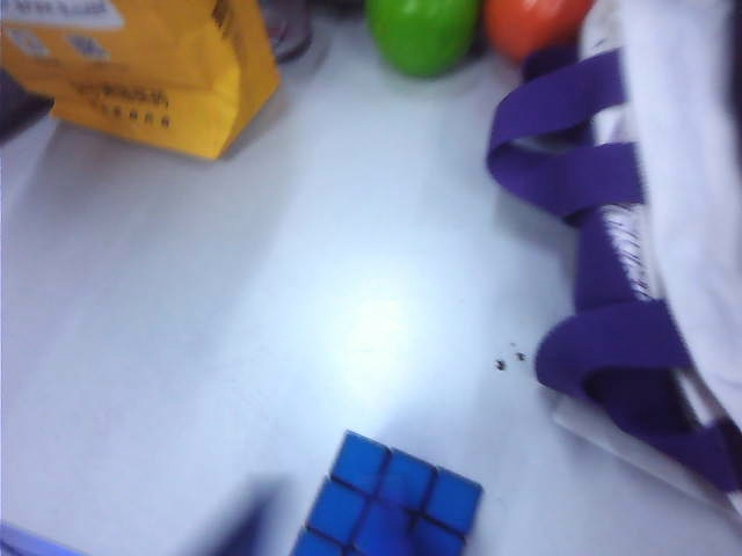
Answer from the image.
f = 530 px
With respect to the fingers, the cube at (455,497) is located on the right.
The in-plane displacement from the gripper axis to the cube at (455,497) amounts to 1.4 in right and 3.6 in down.
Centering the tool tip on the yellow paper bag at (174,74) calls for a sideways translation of 4.8 in left.
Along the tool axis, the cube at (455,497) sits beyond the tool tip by 2.5 in.
